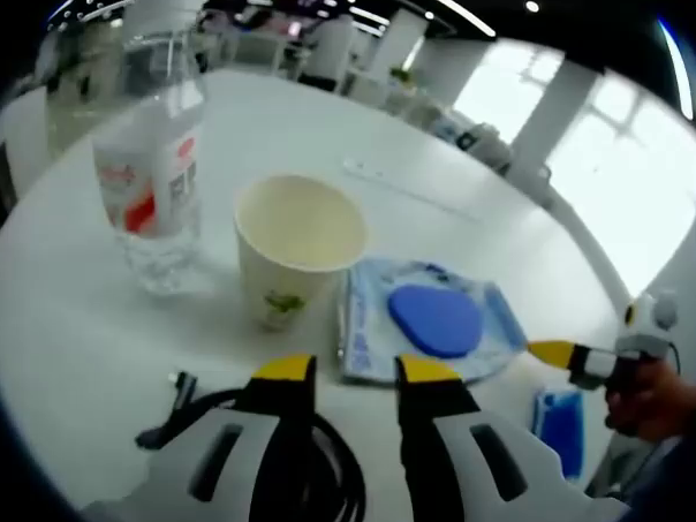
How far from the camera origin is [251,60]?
138.7cm

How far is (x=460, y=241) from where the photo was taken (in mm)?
341

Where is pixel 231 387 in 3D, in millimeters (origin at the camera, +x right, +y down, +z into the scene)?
(-69, 75, 119)

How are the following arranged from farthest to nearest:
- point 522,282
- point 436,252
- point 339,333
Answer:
point 522,282
point 436,252
point 339,333

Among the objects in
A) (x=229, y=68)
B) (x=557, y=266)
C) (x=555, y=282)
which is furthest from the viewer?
(x=229, y=68)

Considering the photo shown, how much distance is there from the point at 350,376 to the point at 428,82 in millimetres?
5604

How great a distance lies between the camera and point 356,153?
0.402 m

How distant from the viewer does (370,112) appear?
2.357ft

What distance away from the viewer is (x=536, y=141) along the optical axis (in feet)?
6.231

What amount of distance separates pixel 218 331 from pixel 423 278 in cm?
19.1

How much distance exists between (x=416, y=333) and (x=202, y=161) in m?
0.290

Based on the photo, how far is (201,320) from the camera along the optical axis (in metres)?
0.136

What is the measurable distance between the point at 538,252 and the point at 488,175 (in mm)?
472

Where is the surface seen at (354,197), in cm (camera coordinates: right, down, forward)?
(0.8, -7.9, 30.0)

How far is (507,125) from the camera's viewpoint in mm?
2427

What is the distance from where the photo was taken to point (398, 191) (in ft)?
1.191

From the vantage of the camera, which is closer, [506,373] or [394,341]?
[394,341]

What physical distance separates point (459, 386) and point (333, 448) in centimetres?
8.5

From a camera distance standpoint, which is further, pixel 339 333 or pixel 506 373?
pixel 506 373

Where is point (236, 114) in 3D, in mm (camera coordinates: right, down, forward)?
(-203, -263, 353)

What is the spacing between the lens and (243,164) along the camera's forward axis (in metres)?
0.261

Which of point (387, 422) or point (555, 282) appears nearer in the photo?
point (387, 422)

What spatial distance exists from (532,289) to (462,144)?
219.7cm
